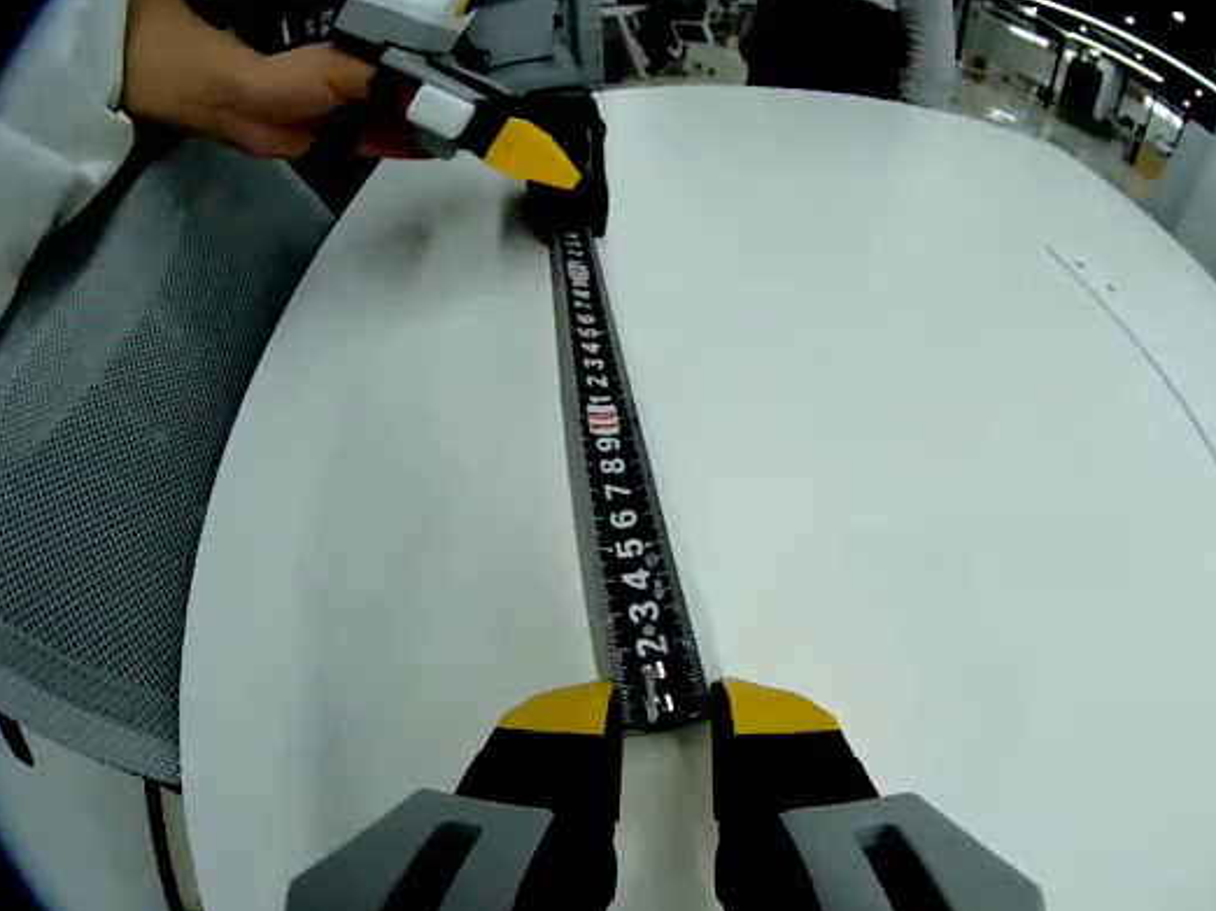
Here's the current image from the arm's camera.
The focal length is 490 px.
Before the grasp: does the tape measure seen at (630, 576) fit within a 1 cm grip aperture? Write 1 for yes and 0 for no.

0

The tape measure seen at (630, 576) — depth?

14.0 cm

